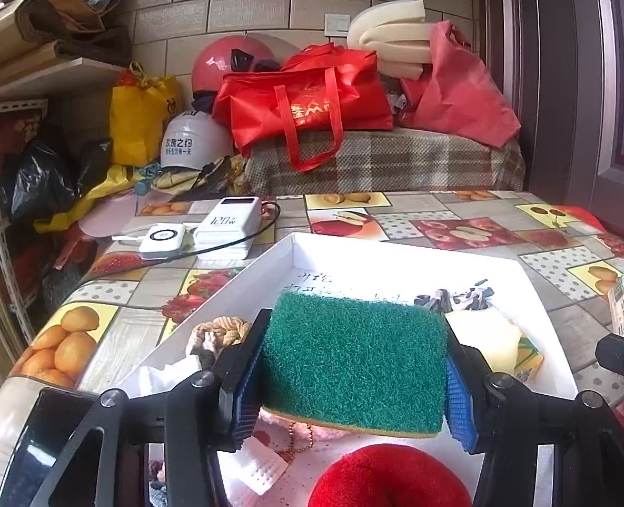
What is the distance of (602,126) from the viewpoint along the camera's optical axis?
1.897 feet

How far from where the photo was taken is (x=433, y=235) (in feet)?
1.465

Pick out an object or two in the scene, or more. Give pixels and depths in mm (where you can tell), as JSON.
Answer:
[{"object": "braided beige tie", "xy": [217, 331]}, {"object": "green scouring sponge", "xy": [354, 362], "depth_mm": 91}, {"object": "white tray", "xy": [538, 296]}]

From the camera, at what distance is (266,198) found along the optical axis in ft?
2.024

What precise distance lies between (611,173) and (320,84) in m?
0.815

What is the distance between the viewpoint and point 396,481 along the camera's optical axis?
9.9 cm

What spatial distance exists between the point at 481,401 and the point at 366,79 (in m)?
0.750

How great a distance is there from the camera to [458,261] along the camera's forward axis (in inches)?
11.75

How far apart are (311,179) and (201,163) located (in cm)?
29.2

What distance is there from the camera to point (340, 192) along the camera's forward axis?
2.484 ft

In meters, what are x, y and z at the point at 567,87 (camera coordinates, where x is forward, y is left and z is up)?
(0.634, -0.733, 0.486)

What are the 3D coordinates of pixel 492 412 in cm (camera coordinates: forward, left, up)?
(6.3, -4.2, -3.9)

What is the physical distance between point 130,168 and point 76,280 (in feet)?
1.122

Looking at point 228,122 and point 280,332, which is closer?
point 280,332

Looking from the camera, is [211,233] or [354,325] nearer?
[354,325]

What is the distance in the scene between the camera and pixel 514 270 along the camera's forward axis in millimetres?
277

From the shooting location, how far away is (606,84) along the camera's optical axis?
519 mm

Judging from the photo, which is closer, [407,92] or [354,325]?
[354,325]
